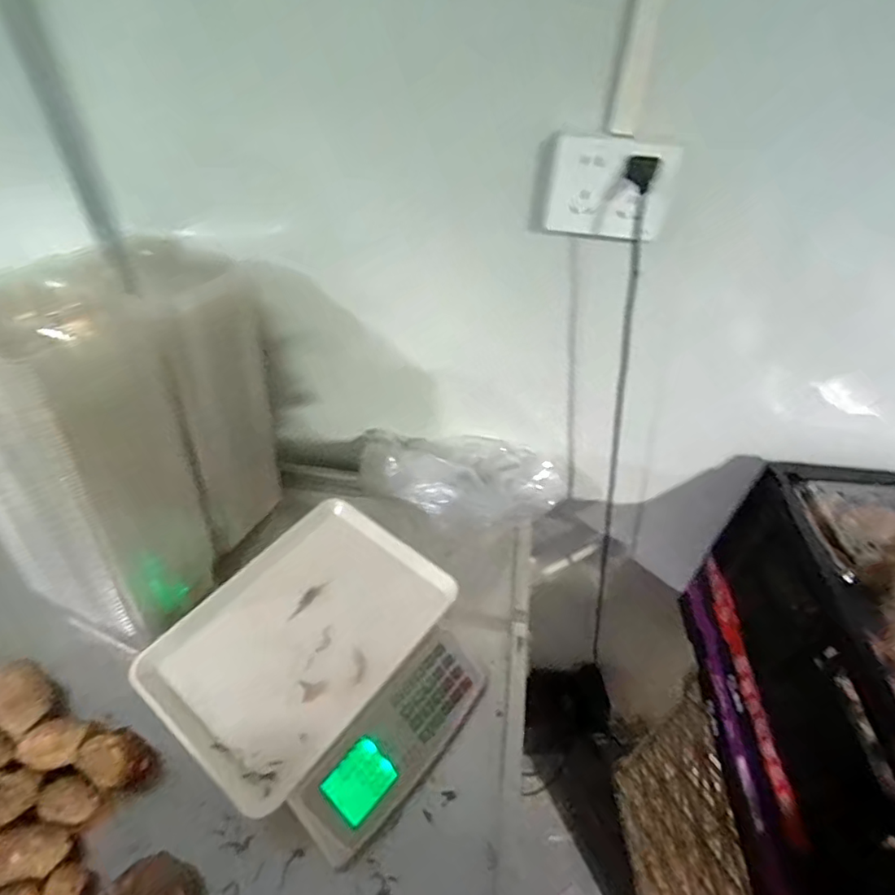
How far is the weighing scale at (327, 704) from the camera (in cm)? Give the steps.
Opposite edges: (215, 784), (455, 579)
True size ≈ 33.8 cm
Apparent size = √((455 - 215)² + (784 - 579)²) = 316 px
Focal length ≈ 550 px
Distance from the camera = focal length × true size / apparent size = 550 × 33.8 / 316 = 58.8 cm
